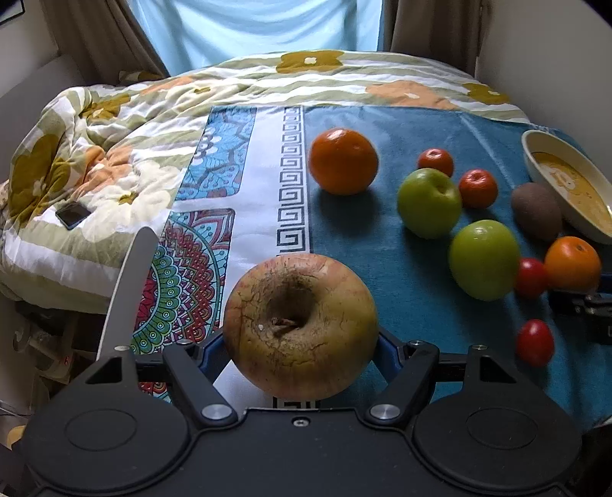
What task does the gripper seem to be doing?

Picking up or placing fruit

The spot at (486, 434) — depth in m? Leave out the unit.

0.045

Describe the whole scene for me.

A black gripper is at a table with a blue and white patterned cloth, with a wrinkled apple between its fingers. Other round fruits and small red tomato-like items are spread over the cloth, with a bowl at the right. Behind the table is a bed with a floral cover, in front of a curtained window.

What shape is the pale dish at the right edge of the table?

It looks like a rounded, oval bowl.

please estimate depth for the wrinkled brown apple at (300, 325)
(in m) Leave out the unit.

0.112

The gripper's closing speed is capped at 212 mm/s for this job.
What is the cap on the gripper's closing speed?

212 mm/s

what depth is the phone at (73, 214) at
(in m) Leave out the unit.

0.564

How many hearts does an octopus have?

An octopus has three hearts.

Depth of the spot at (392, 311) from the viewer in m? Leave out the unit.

0.186

